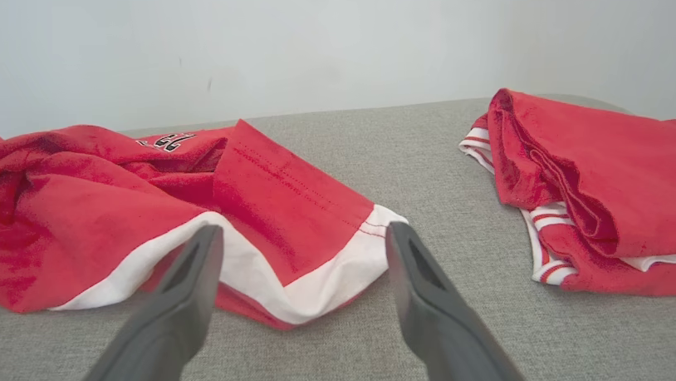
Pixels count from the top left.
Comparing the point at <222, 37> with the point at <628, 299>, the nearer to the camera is the point at <628, 299>.
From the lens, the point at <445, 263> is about 22.6 centimeters away.
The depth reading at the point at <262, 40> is 58.0 centimeters.
